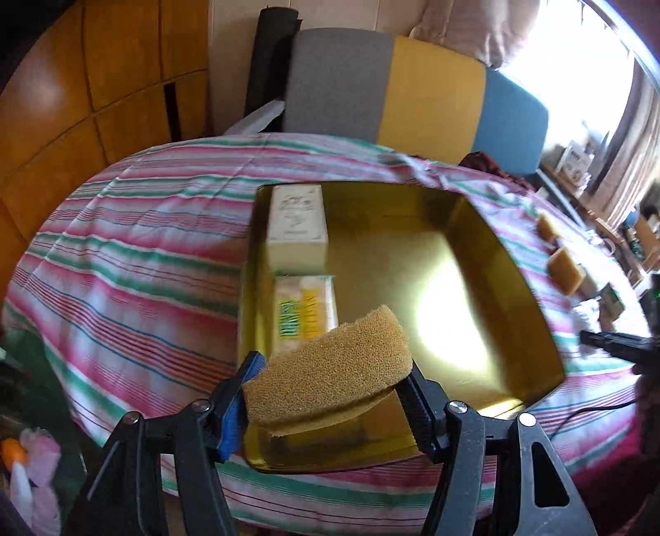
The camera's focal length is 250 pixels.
**yellow-and-white packet visible? Reply YES or NO.**
YES.

**Is the camera more than 30 cm away from the multicoloured chair located at x=412, y=90? Reply YES or NO. If it isn't there, say "skip".**
YES.

**Point to a cream carton, then give the depth in cm. If it isn't there, say "skip".**
x=297, y=222, 23 cm

